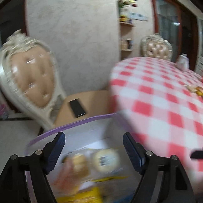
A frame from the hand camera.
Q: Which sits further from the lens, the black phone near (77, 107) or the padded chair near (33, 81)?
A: The black phone
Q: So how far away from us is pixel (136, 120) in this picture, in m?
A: 0.212 m
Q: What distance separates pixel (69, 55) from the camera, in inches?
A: 36.6 in
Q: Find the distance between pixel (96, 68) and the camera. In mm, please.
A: 1062 mm
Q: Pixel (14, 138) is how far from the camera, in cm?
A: 90.8 cm
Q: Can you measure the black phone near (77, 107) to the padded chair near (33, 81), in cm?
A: 31.6 cm
